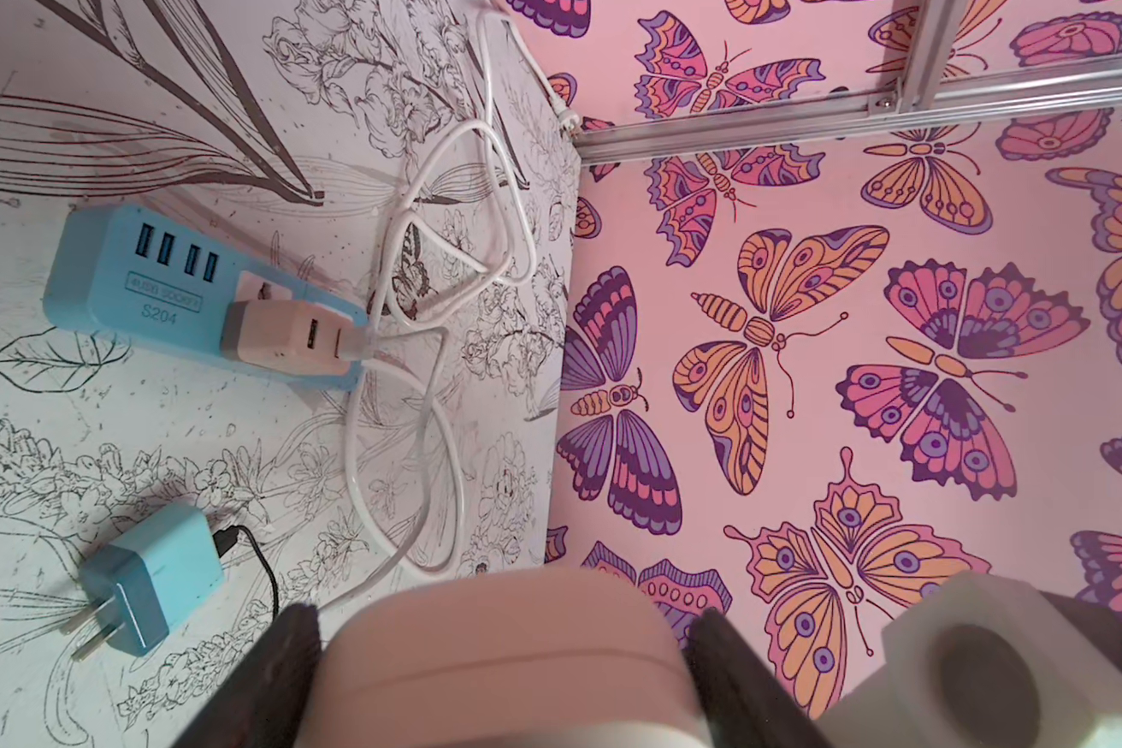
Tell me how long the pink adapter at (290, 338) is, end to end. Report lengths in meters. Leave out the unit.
0.066
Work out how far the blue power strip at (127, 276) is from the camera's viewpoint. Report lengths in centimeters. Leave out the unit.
22.9
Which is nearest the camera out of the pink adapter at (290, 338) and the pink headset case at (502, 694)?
pink headset case
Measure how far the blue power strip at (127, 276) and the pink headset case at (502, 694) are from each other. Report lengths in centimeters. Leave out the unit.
22.3
